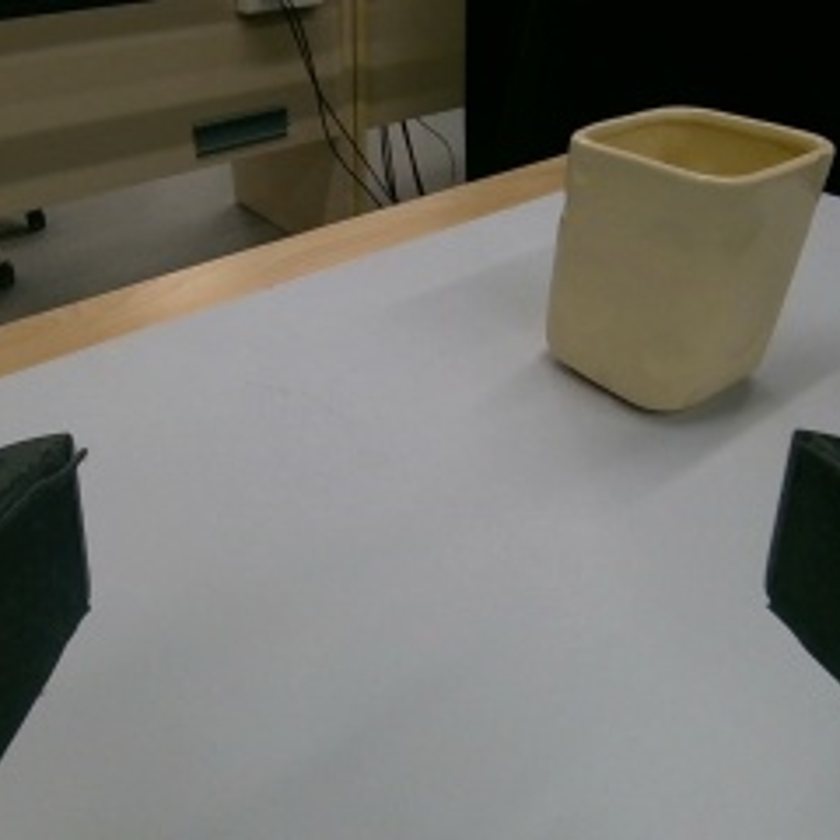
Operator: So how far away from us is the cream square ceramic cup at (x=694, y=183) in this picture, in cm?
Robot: Looks like 26.8 cm.
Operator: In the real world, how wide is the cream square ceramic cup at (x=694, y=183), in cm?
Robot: Somewhere near 9.5 cm.
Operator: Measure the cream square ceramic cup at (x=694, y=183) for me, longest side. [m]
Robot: It's 0.134 m long.
